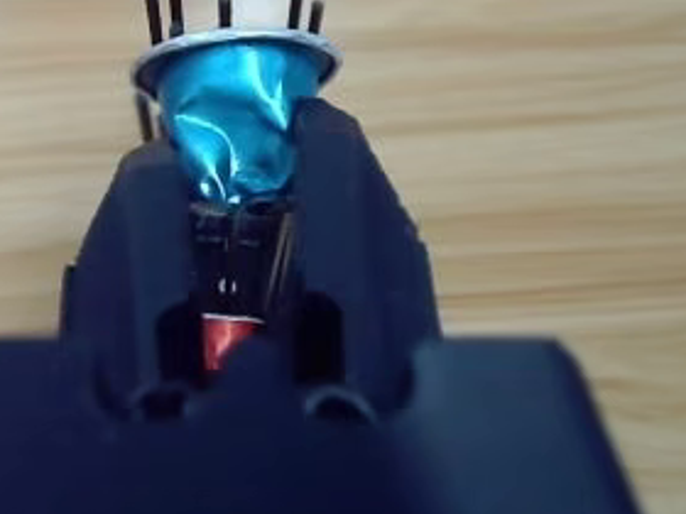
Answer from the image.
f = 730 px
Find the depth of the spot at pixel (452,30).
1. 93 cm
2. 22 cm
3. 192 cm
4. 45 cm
4
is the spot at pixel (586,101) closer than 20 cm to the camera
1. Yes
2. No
2
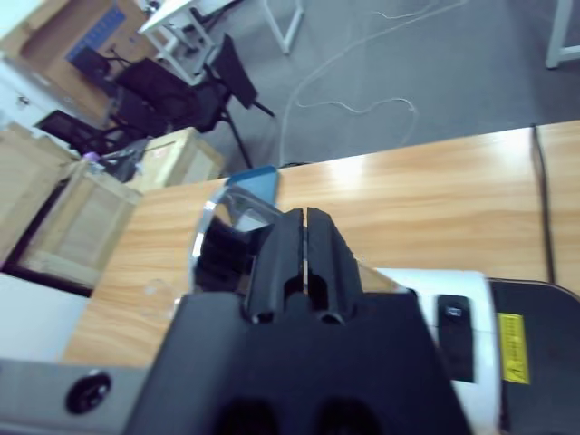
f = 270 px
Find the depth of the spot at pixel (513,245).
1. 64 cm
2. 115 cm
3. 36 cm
3
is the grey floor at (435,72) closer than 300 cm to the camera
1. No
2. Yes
2
